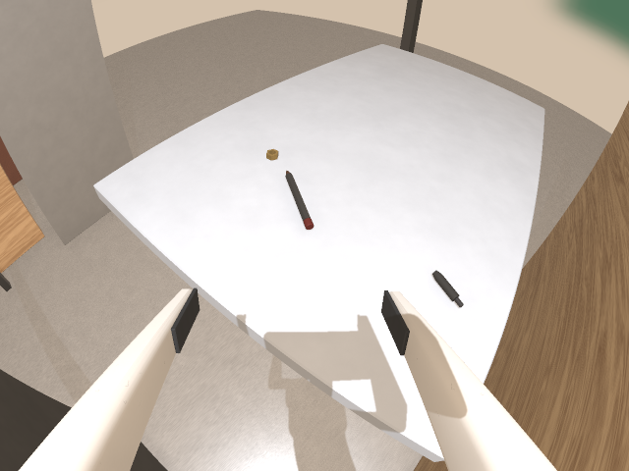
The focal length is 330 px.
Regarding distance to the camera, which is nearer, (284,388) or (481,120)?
(481,120)

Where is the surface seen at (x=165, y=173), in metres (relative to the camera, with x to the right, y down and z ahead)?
(-0.212, -0.090, 0.431)

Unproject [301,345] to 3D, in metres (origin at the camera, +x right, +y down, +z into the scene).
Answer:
(-0.011, 0.099, 0.282)

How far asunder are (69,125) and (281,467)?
1.55 metres

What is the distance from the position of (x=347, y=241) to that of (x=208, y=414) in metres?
0.89

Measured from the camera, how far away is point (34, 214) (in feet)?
4.76

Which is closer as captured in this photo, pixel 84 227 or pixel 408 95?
pixel 408 95

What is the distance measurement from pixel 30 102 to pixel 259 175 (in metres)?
1.21

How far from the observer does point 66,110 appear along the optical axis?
1.03 meters

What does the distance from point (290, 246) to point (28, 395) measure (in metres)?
0.58

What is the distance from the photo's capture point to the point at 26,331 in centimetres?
100.1

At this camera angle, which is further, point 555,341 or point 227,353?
point 227,353

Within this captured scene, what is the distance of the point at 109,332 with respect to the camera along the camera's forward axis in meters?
1.07

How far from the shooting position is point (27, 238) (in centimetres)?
125.0

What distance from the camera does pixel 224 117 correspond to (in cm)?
54.1

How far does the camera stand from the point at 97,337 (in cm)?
105.2

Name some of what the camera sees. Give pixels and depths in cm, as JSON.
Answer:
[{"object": "plug", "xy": [447, 287], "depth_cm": 32.1}, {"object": "pencil", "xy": [299, 201], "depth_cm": 39.1}, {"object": "nut", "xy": [272, 154], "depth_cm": 45.4}]

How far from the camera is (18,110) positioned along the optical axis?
0.84 meters
